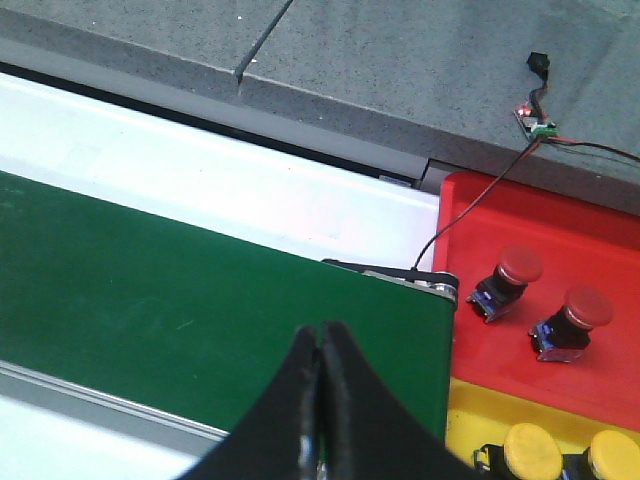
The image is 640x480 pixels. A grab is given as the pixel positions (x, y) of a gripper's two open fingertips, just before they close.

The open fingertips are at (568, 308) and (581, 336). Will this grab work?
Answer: No

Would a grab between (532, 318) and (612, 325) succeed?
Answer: Yes

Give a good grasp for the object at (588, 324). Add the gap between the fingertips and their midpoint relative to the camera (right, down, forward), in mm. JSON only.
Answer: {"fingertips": [[530, 319], [616, 330]], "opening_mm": 75, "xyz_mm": [218, 82, 421]}

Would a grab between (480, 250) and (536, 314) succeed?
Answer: Yes

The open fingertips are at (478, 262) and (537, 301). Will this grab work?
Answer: Yes

